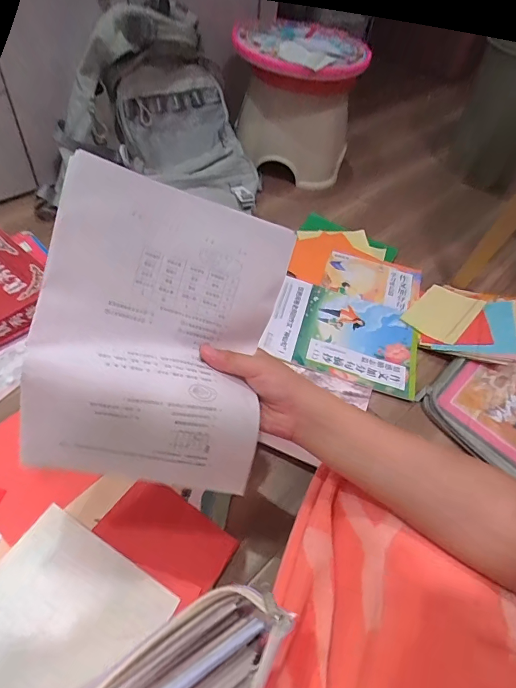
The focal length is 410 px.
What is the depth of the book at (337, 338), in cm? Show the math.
Opposite edges: (272, 314), (416, 360)
Real span ≈ 25.3 cm
Apparent span = sqrt((416 - 272)^2 + (360 - 314)^2) = 151 px
Distance from the camera = focal length * real span / apparent span = 410 * 25.3 / 151 = 68.7 cm
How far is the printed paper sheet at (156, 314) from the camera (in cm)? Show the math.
Opposite edges: (177, 188), (123, 477)
Real span ≈ 25.2 cm
Apparent span = sqrt((177 - 123)^2 + (477 - 188)^2) = 294 px
Distance from the camera = focal length * real span / apparent span = 410 * 25.2 / 294 = 35.1 cm
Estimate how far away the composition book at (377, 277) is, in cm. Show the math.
Opposite edges: (325, 265), (419, 294)
Real span ≈ 18.6 cm
Apparent span = sqrt((419 - 325)^2 + (294 - 265)^2) = 98 px
Distance from the camera = focal length * real span / apparent span = 410 * 18.6 / 98 = 77.8 cm
